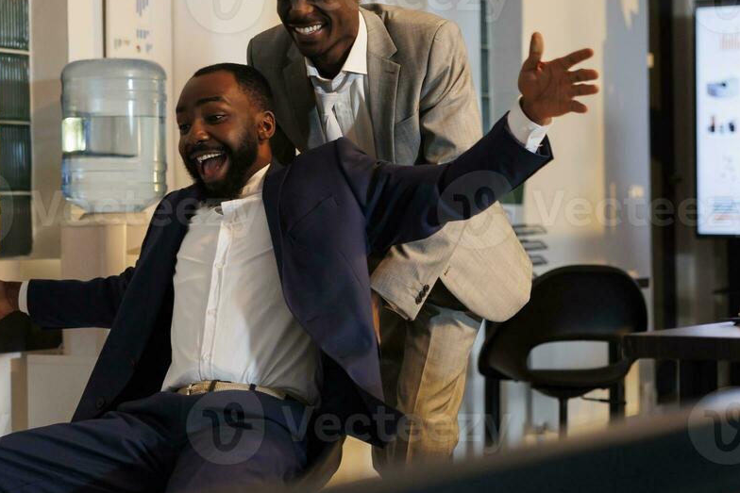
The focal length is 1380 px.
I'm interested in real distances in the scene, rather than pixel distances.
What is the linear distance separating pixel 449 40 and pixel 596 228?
4026mm

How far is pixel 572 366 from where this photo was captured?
6592 millimetres

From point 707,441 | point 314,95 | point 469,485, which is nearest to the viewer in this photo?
point 469,485

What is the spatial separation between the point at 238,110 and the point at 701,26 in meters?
5.02

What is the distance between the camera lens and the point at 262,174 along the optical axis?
107 inches

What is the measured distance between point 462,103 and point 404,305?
45cm

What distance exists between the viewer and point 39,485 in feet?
7.62

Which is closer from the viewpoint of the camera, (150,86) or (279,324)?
(279,324)

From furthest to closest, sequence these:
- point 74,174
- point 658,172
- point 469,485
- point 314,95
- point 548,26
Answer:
point 658,172 > point 548,26 > point 74,174 > point 314,95 > point 469,485

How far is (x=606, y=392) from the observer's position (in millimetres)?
7369

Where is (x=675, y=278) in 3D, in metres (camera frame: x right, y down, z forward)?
(1.69, 0.18, 7.74)

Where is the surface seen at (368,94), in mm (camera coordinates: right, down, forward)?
(-3, -312, 2835)

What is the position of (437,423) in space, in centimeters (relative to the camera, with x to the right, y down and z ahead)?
(14, 36, 285)

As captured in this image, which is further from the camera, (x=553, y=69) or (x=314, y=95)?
(x=314, y=95)

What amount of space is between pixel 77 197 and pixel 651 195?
4.34 meters

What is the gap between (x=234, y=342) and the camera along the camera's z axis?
2528mm

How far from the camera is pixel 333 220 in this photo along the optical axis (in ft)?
8.17

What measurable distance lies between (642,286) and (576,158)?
0.67 meters

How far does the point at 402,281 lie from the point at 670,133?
5351 millimetres

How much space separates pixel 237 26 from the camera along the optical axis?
4389mm

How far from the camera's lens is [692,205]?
7.66 metres

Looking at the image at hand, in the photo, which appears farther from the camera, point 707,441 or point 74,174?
point 74,174

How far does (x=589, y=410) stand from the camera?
257 inches
